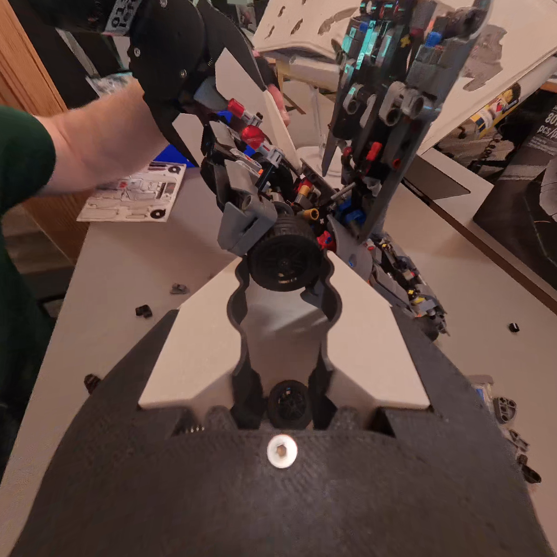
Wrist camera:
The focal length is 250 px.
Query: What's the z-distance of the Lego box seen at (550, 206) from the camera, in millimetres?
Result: 311
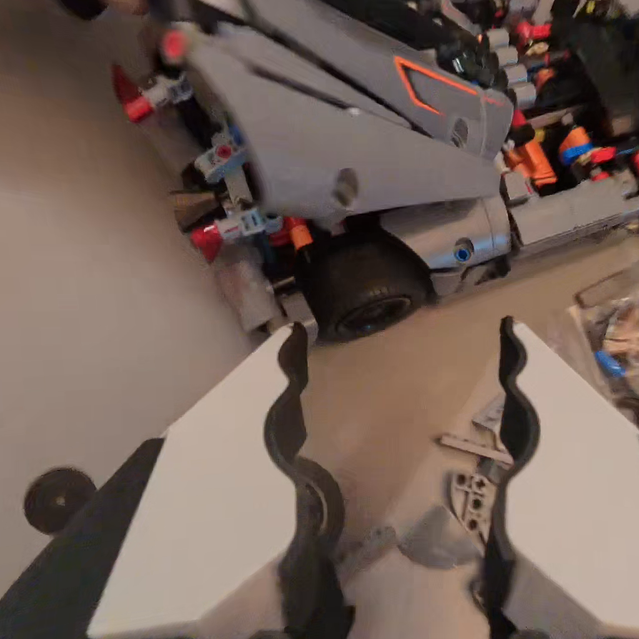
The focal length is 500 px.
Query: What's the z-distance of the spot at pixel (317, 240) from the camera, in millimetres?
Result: 193
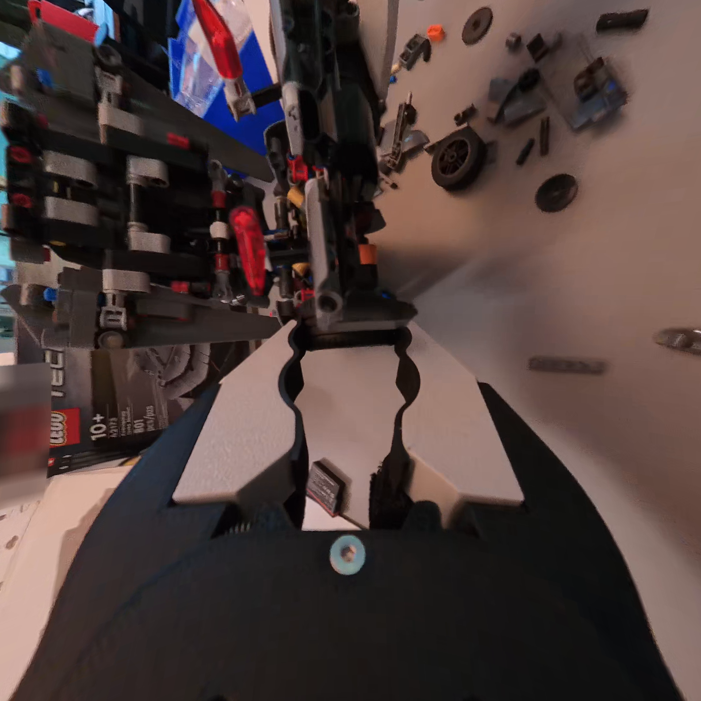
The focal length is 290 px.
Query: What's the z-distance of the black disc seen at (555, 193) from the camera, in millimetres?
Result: 207
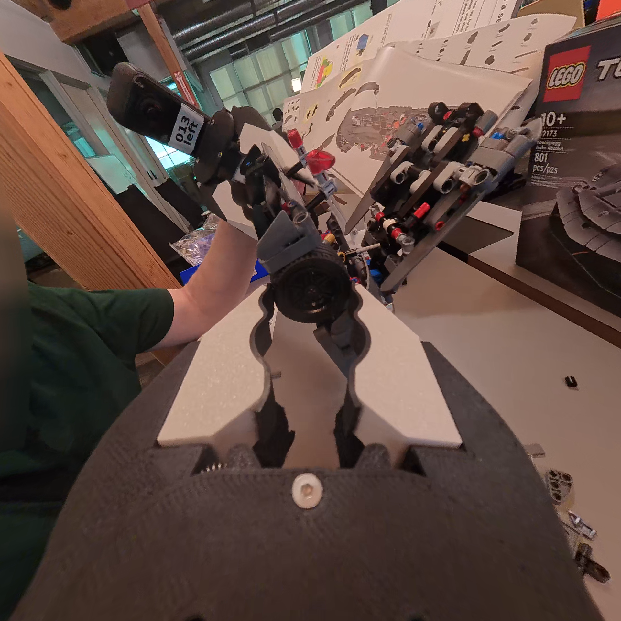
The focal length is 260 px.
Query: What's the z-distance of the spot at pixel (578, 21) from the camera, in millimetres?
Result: 1224
